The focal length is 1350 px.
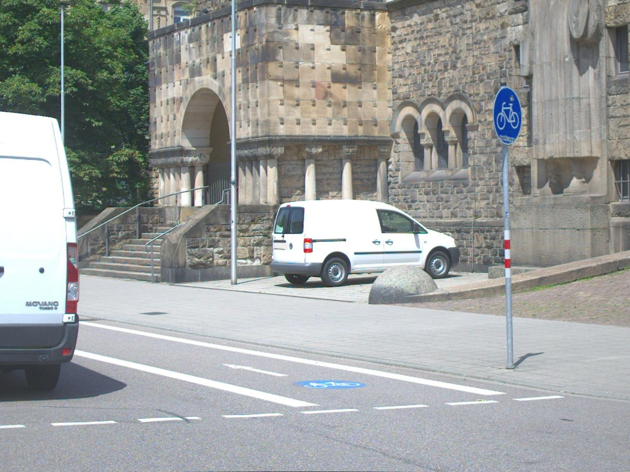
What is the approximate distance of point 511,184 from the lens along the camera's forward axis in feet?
101

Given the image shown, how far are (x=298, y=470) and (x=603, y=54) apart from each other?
20913 mm

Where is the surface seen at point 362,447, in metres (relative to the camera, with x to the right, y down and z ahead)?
(0.34, 1.51, 9.68)

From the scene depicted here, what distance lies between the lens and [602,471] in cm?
872

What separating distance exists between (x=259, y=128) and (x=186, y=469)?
25689 mm

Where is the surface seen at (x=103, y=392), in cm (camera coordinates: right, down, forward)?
(-198, 145, 1258)

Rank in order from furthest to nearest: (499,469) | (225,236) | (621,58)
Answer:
1. (225,236)
2. (621,58)
3. (499,469)

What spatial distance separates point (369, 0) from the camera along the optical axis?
37755 mm

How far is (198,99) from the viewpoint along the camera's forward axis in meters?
37.1

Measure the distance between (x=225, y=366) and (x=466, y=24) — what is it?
18716 mm

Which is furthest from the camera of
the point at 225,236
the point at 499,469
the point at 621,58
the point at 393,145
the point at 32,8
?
the point at 32,8

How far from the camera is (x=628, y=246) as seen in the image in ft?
90.0

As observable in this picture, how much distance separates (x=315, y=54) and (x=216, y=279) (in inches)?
241

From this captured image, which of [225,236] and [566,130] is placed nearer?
[566,130]

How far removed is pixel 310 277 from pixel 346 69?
658 cm

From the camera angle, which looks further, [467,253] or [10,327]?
[467,253]

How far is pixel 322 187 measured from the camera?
111 ft

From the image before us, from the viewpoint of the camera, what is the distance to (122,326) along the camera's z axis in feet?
70.5

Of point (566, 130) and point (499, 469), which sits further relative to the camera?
point (566, 130)

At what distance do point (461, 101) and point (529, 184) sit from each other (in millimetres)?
3130

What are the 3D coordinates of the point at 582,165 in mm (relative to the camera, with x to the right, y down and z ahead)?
(5603, -1460, 28330)

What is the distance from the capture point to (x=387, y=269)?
95.4ft

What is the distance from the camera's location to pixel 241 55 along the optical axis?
1368 inches
